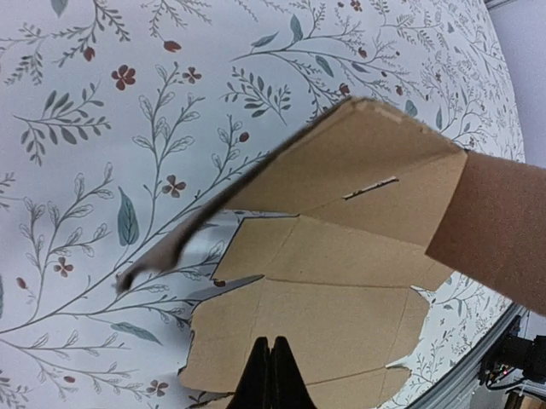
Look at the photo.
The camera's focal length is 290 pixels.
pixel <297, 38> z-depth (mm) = 214
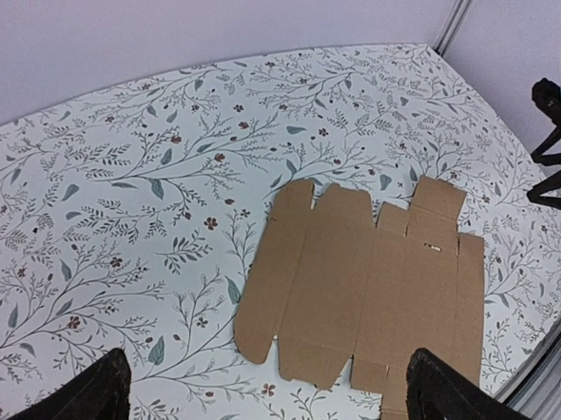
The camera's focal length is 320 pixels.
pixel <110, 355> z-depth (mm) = 82
